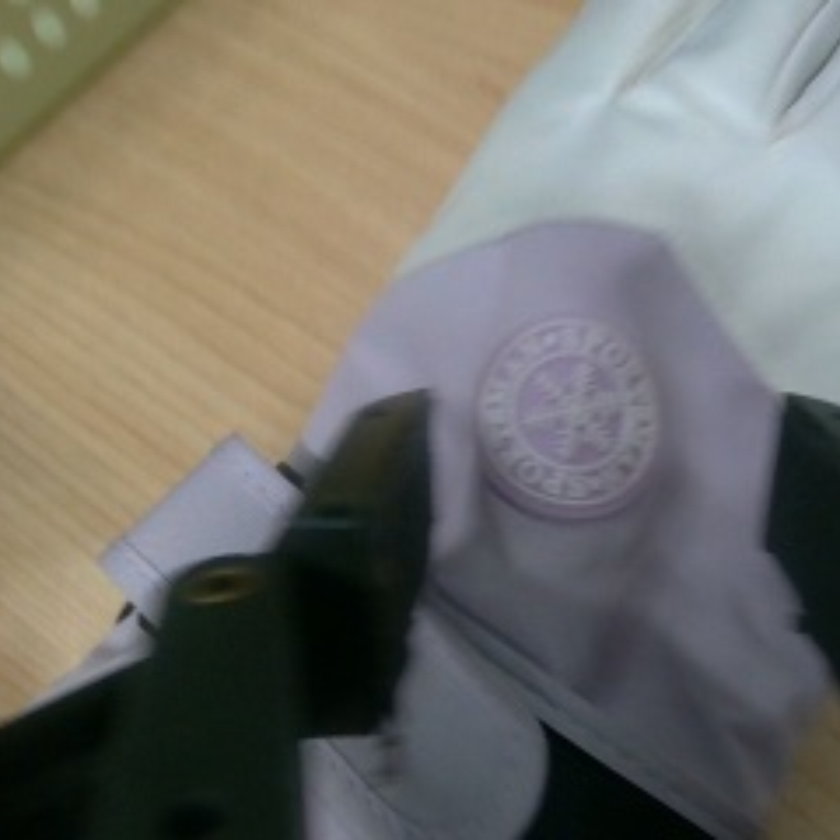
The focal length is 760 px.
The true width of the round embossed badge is 25 mm.
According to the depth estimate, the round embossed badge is 108 mm from the camera.
